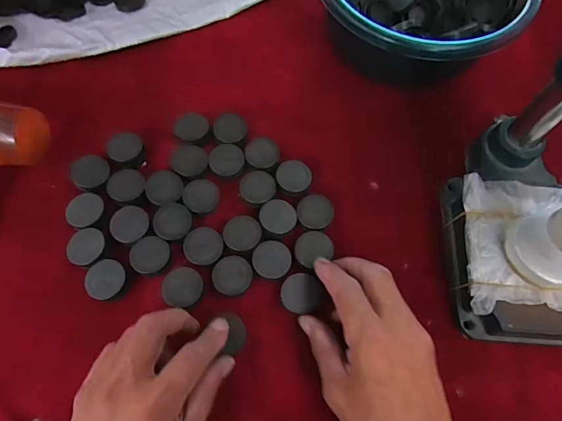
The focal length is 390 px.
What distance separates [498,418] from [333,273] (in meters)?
0.16

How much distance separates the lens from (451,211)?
349 mm

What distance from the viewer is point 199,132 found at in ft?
1.21

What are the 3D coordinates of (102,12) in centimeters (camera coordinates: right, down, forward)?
(-19.7, -21.8, 43.4)

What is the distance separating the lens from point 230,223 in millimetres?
337

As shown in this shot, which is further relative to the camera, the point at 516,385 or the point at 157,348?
the point at 516,385

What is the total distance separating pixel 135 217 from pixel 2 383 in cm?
15.2

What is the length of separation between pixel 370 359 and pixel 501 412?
0.14m

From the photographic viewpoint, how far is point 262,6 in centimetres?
43.7

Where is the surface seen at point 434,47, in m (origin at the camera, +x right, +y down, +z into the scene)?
(0.131, -0.140, 0.338)

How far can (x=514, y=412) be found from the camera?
29.3 cm

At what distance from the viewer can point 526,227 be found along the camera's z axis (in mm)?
302

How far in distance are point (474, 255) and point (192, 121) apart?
0.893 feet

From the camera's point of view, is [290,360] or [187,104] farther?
[187,104]

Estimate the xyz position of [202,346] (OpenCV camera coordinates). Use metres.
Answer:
(-0.052, 0.090, 0.260)

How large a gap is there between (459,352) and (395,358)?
10.7 centimetres

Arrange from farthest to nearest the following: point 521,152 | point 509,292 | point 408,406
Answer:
point 521,152
point 509,292
point 408,406

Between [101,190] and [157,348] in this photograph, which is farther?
[101,190]

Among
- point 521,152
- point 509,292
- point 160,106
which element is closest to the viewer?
point 509,292

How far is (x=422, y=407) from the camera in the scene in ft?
0.77

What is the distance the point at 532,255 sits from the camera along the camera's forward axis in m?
0.30

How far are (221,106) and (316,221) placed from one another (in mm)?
148

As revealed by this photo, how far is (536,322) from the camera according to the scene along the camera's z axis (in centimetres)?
29.5
